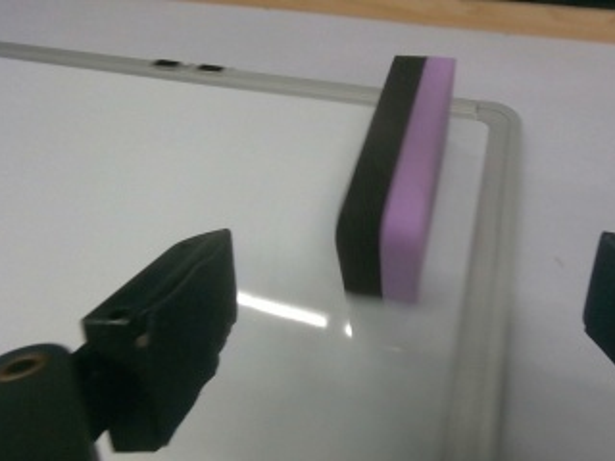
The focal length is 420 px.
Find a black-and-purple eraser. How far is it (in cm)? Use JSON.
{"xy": [398, 173], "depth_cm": 14.4}
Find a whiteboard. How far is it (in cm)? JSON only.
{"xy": [154, 164], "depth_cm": 22.7}
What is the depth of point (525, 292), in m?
0.18
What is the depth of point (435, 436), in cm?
14.0
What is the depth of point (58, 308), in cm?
17.6
